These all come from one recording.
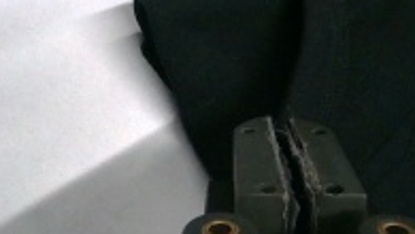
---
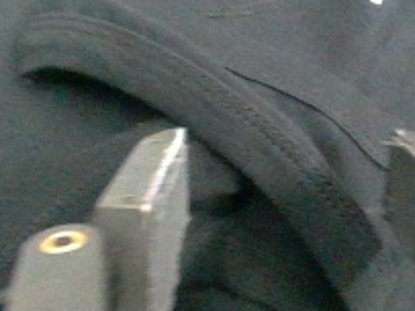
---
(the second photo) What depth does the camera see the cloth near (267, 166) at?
12.7 cm
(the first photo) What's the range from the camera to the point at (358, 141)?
15.7 cm
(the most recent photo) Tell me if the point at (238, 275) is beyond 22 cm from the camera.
No
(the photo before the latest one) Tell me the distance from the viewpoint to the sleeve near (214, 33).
13.4 cm
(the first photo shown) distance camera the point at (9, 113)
11.3 cm
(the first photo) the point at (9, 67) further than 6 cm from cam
Yes
